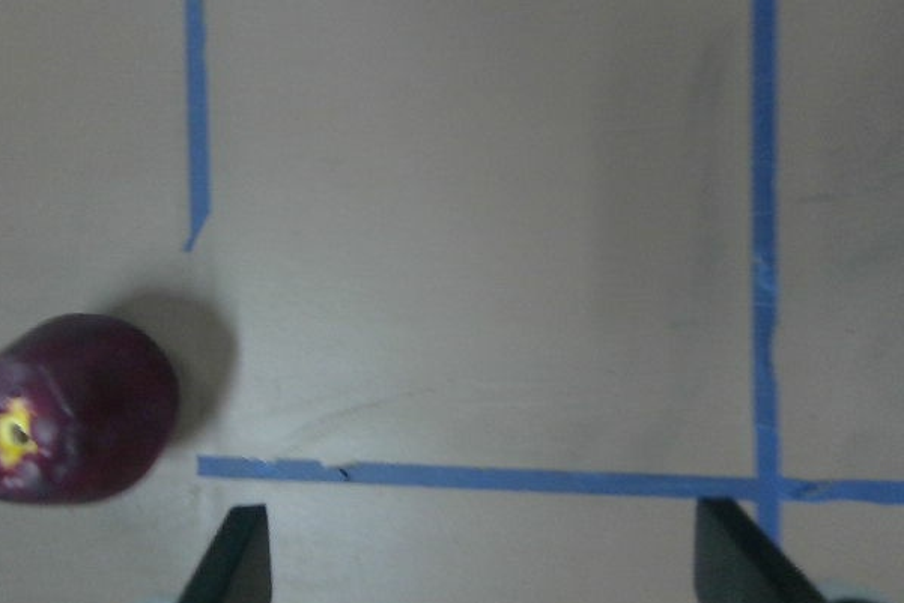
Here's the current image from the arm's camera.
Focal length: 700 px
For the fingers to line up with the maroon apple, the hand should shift 6 inches to the left.
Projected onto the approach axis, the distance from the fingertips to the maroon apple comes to 4 inches.
